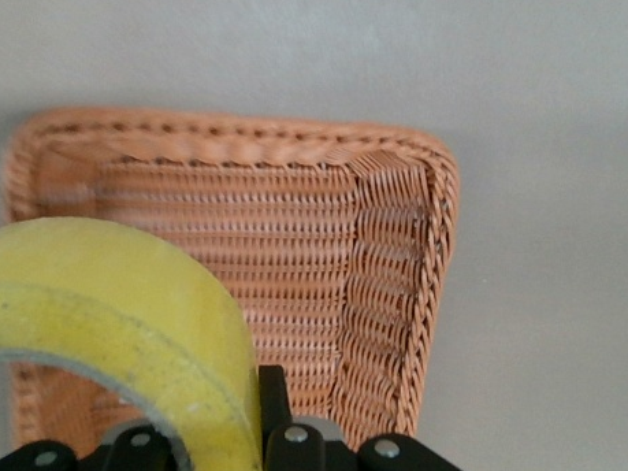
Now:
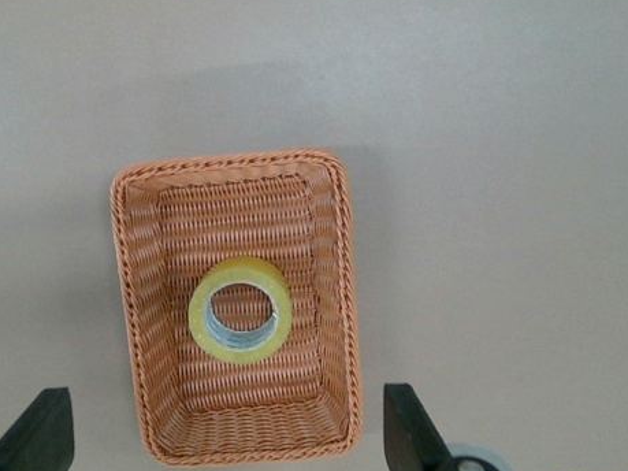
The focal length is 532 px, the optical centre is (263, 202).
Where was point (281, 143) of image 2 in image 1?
[331, 106]
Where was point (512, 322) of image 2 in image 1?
[593, 408]
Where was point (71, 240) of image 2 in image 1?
out of view
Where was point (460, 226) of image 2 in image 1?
[561, 272]
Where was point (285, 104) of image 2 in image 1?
[346, 41]
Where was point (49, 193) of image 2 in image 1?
out of view
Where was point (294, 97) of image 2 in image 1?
[363, 32]
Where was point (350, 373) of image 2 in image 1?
out of view
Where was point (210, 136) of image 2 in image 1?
[206, 75]
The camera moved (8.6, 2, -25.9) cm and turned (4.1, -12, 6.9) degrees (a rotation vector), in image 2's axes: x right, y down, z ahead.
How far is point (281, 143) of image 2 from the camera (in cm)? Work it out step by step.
Match in image 1: (331, 106)
Lens distortion: small
With the camera's turn undone = (331, 106) rotated by (-4.1, 12, -6.9) degrees = (437, 127)
Parallax in x = 437 − 281 = 156 px
Pixels from centre = 437 − 263 = 174 px
Depth = (focal length × move right − pixels from centre × move ahead) / parallax = (532 × 8.6 − 174 × (-25.9)) / 156 = (4575.2 − (-4506.6)) / 156 = 9081.8 / 156 = 58.2 cm
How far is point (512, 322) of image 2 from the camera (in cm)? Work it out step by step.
Match in image 1: (593, 408)
Lens distortion: small
With the camera's turn undone = (593, 408) rotated by (-4.1, 12, -6.9) degrees = (821, 438)
Parallax in x = 821 − 512 = 309 px
Pixels from centre = 821 − 263 = 558 px
Depth = (focal length × move right − pixels from centre × move ahead) / parallax = (532 × 8.6 − 558 × (-25.9)) / 309 = (4575.2 − (-14452.2)) / 309 = 19027.4 / 309 = 61.6 cm
